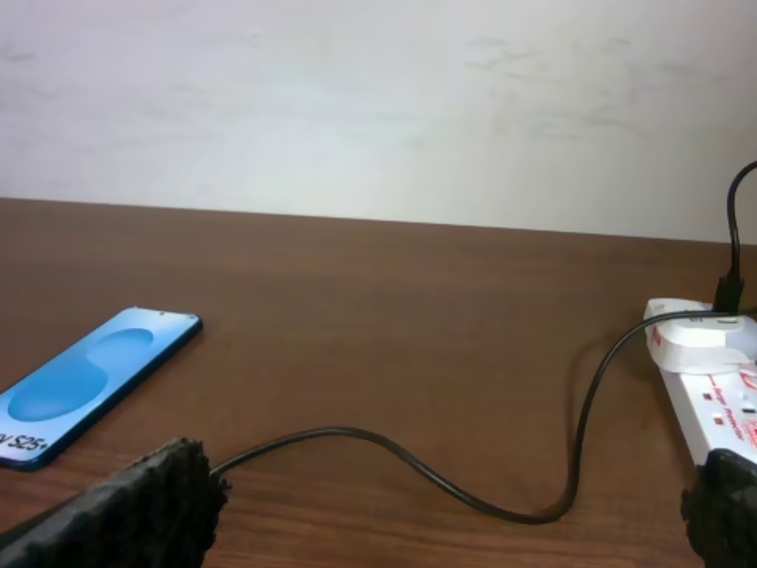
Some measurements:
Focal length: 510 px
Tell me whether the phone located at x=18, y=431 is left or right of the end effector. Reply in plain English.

The side of the gripper that the phone located at x=18, y=431 is on is the left.

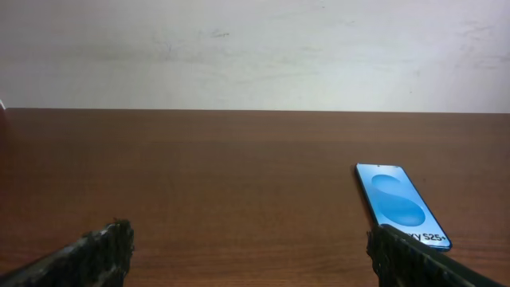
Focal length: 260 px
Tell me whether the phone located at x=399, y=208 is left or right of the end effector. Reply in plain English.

The side of the gripper that the phone located at x=399, y=208 is on is the right.

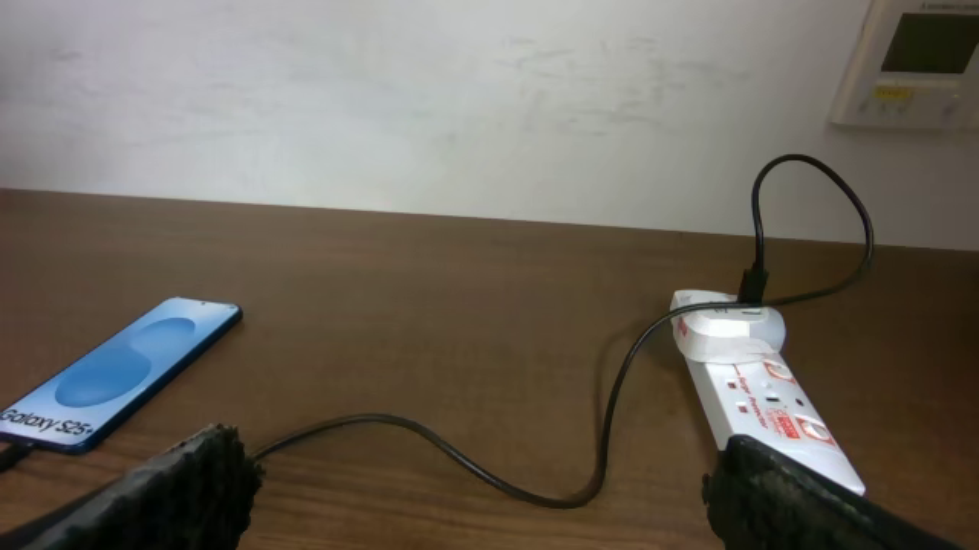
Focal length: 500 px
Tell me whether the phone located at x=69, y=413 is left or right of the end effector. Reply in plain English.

The side of the gripper that the phone located at x=69, y=413 is on is the left.

